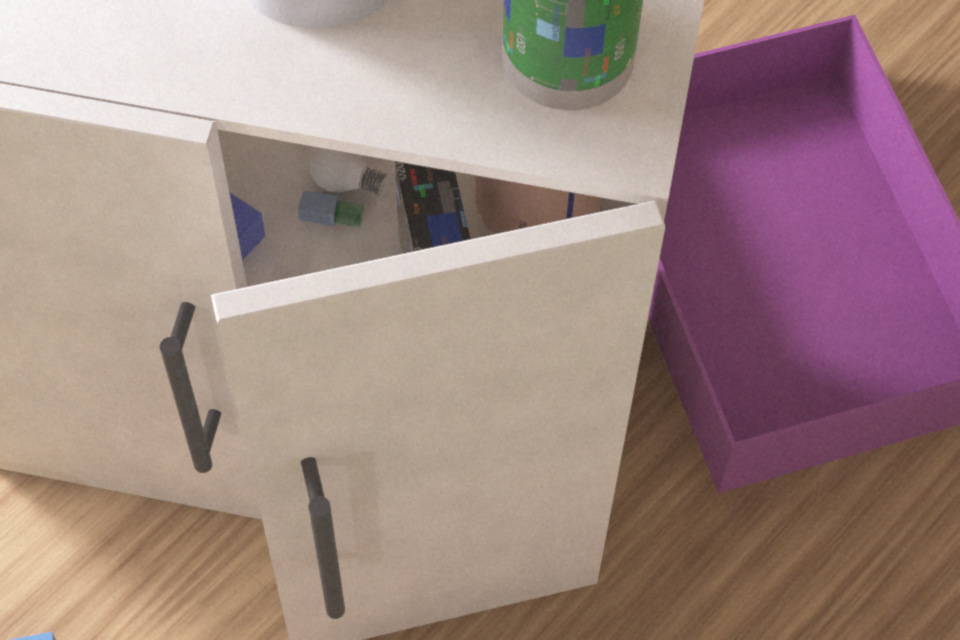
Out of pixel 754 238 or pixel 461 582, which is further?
pixel 754 238

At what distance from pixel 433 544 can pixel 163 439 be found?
0.618 feet

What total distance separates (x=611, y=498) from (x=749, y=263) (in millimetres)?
303

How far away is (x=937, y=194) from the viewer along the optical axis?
1.29 metres

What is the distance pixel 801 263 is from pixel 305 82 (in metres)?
0.57

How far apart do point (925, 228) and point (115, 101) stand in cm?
67.1

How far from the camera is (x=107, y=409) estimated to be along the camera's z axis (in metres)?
1.13

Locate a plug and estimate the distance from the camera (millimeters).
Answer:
[329, 210], 1071 millimeters

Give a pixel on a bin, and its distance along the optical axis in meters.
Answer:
(805, 260), 1.335 meters

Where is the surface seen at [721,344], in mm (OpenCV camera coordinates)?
(168, 17, 1301)

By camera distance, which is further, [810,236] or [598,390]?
[810,236]

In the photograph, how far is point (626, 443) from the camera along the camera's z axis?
1.27m

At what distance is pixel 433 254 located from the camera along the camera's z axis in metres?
0.82

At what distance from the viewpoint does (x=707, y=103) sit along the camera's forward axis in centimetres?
139.2

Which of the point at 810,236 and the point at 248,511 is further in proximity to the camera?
the point at 810,236

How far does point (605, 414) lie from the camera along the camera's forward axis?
0.99 meters

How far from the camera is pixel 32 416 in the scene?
116.0cm

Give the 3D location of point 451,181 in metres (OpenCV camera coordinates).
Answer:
(-0.015, -0.074, 1.006)

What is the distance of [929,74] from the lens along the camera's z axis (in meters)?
1.42
